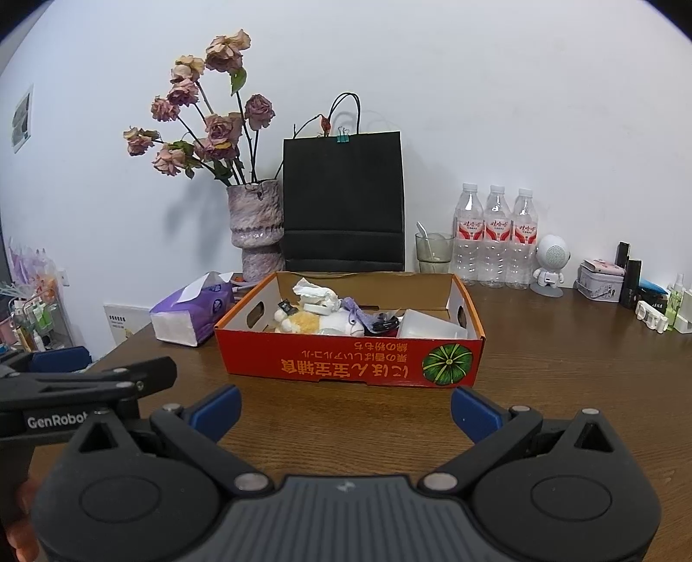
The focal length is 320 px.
<question>Let me know how far beyond point (510, 344) point (371, 71) sits along the viewing direction. Report lengths in cm. Answer in JSON.</question>
<answer>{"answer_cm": 12.3}</answer>
<question>Let me know how far beyond point (578, 132) point (235, 97) sits along the viewing direction. Report lengths in cm. Answer in JSON.</question>
<answer>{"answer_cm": 15.4}</answer>
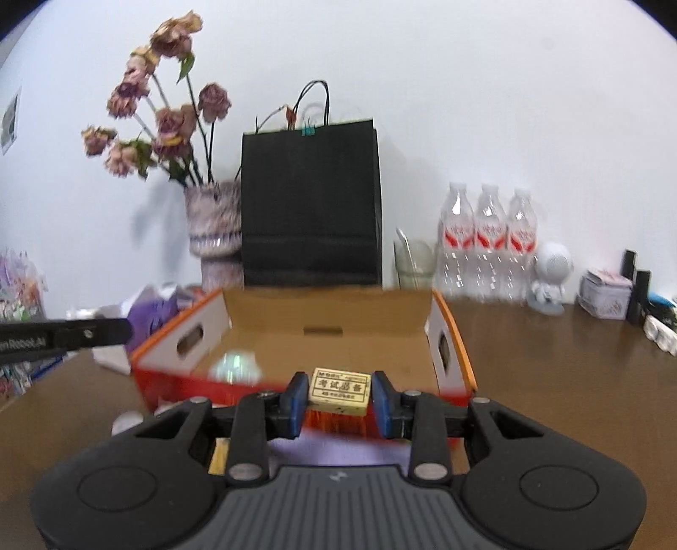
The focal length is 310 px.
<question>Let me know how far beyond point (488, 374) point (404, 354) sits along the viewing direction. Report lengths in cm. Answer in JSON.</question>
<answer>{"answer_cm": 5.5}</answer>
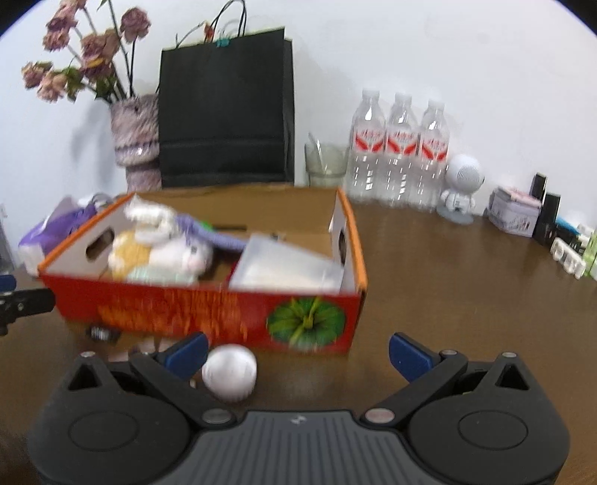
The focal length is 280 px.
<question>Let me know how far beyond point (345, 255) point (505, 118) sits along the viewing direction. Report lengths in cm. Answer in JSON.</question>
<answer>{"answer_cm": 11.8}</answer>
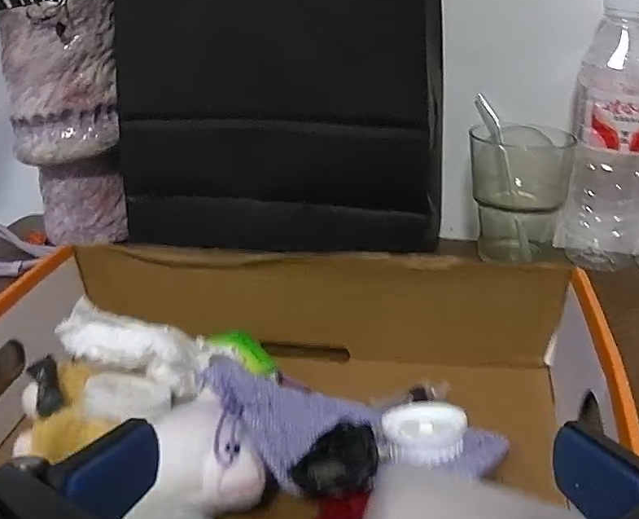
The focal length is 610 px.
<question>Let me know how far beyond point (300, 10) point (139, 213) sits along the viewing direction. Report lengths in cm. Answer in JSON.</question>
<answer>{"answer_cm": 9.6}</answer>
